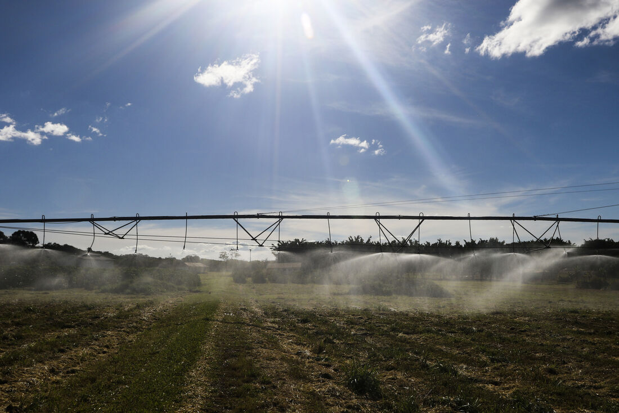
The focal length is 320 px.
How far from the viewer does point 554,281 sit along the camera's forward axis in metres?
73.4

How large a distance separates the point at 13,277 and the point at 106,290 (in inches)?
549

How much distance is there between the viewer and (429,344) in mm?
20625

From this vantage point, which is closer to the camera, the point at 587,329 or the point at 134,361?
the point at 134,361

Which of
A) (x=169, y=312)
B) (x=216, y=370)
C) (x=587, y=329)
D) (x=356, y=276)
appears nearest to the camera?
(x=216, y=370)

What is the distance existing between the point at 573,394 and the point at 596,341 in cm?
1110

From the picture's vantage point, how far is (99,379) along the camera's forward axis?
13492mm

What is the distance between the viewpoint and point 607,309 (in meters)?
33.6

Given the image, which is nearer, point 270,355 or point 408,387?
point 408,387

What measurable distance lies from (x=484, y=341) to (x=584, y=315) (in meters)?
15.7

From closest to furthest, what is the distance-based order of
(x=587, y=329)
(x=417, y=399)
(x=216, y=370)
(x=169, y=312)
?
(x=417, y=399) < (x=216, y=370) < (x=587, y=329) < (x=169, y=312)

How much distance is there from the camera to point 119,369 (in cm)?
1482

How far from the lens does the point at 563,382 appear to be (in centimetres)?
1347

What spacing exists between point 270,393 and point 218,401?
6.67ft

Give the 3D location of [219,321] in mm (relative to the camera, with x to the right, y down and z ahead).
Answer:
(-7876, 10035, 27703)

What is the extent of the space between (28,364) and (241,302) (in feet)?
102

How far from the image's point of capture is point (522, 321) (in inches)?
1087

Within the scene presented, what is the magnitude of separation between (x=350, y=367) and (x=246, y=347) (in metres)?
7.01

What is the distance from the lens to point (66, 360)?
52.4 ft

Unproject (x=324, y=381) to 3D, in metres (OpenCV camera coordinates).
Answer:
(0.70, 7.88, 14.29)

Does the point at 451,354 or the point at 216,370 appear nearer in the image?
the point at 216,370

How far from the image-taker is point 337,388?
1348cm

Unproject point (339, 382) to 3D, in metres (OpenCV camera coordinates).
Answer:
(1.31, 7.85, 14.14)
